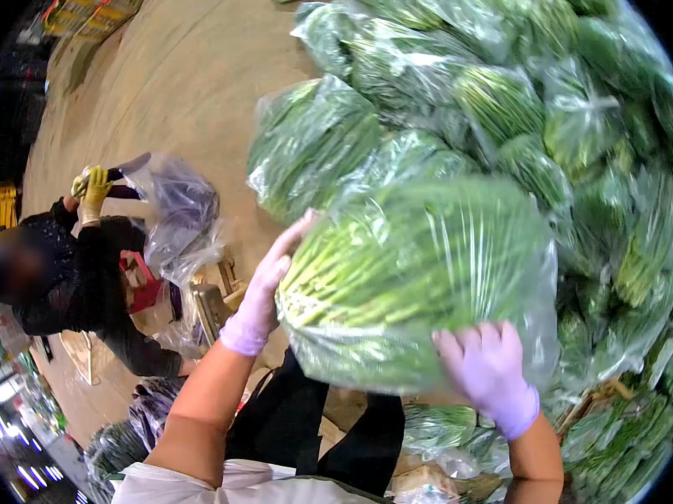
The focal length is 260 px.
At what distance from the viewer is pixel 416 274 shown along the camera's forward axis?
0.247 m

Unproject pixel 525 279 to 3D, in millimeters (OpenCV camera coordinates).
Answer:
(236, 32, 258)

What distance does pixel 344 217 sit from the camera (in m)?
0.222

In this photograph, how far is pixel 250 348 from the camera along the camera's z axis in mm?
282

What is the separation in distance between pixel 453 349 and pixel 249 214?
0.917m

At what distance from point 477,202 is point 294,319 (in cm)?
26.1

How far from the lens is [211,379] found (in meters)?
0.254

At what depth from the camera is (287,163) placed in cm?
61.6

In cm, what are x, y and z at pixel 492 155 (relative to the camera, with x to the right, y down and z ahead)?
(38.2, -23.8, 51.7)

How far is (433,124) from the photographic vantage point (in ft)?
2.079

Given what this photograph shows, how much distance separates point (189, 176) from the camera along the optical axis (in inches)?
33.22

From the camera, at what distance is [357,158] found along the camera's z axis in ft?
2.069

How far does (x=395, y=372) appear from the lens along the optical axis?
196 millimetres

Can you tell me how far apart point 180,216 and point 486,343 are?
2.978ft

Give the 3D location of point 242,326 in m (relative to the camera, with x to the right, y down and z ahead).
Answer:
(-0.108, 0.086, 0.275)

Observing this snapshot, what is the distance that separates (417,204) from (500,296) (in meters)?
0.145
